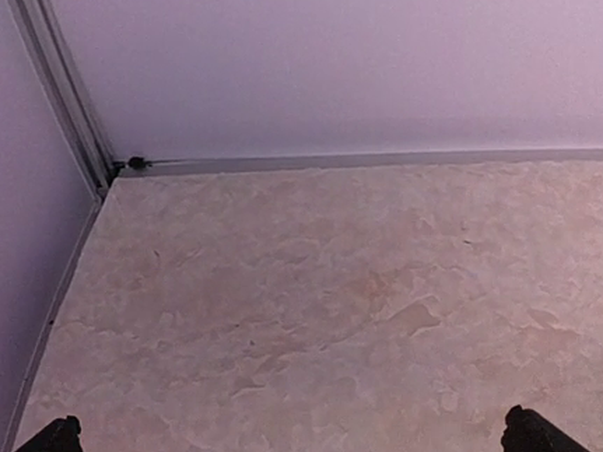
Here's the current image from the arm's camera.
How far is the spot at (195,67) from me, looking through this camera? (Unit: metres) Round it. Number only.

0.50

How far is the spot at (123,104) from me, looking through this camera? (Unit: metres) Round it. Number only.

0.54

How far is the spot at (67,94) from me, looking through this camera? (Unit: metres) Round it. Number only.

0.50

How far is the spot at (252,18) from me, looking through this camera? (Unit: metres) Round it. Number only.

0.46

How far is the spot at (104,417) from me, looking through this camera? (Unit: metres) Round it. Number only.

0.36

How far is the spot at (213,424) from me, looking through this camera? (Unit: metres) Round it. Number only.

0.35

